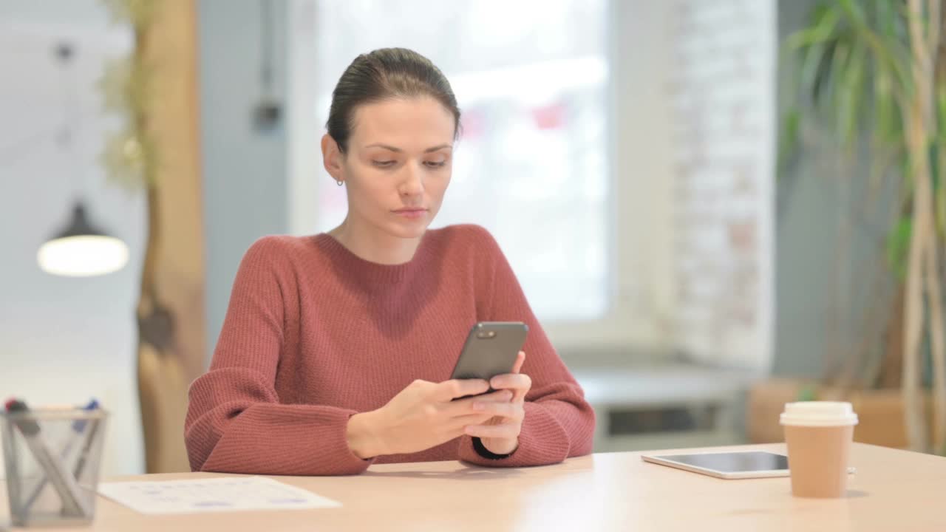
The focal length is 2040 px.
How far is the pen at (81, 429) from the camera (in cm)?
195.7
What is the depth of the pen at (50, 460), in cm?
194.7
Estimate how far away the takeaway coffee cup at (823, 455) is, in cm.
214.5
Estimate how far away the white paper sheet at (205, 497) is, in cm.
211.2
